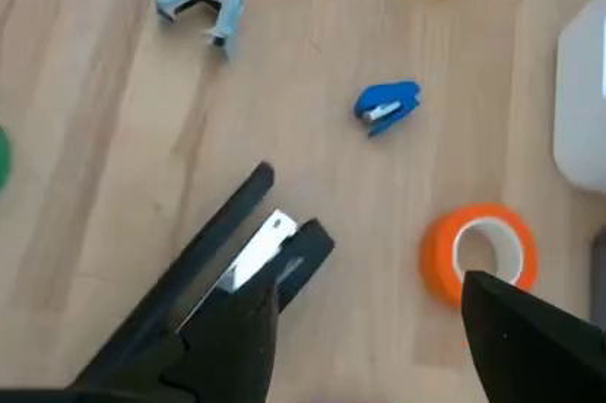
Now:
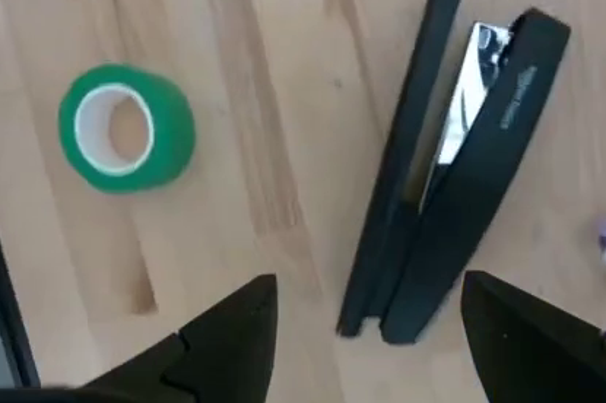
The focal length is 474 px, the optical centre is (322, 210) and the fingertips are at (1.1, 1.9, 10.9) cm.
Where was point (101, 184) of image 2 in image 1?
out of view
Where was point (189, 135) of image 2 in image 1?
out of view
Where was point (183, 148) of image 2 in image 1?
out of view
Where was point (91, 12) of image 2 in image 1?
out of view
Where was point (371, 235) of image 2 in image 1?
[116, 342]
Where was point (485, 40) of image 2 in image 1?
[278, 224]
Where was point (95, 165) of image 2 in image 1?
out of view
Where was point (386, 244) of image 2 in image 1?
[127, 355]
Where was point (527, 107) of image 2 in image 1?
[287, 285]
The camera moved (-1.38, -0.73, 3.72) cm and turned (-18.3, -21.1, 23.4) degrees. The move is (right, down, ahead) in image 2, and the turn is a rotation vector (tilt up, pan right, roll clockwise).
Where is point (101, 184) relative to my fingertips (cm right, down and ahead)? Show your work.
Same point in image 1: out of view, so can't triangulate
Depth ≈ 23.4 cm
Right of the camera = (x - centre x) × depth / focal length = (101 - 322) × 23.4 / 474 = -10.9 cm
Down from the camera = (y - centre y) × depth / focal length = (184 - 210) × 23.4 / 474 = -1.3 cm
From the fingertips = (right, down, depth) - fingertips = (-10.9, -1.3, 23.4) - (1.1, 1.9, 10.9) = (-12.0, -3.2, 12.5) cm
Is that point where the fingertips would close? no
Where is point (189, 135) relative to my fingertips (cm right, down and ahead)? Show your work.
Same point in image 1: out of view, so can't triangulate
Depth ≈ 24.0 cm
Right of the camera = (x - centre x) × depth / focal length = (189 - 322) × 24.0 / 474 = -6.7 cm
Down from the camera = (y - centre y) × depth / focal length = (135 - 210) × 24.0 / 474 = -3.8 cm
From the fingertips = (right, down, depth) - fingertips = (-6.7, -3.8, 24.0) - (1.1, 1.9, 10.9) = (-7.8, -5.7, 13.1) cm
Is that point where the fingertips would close? no
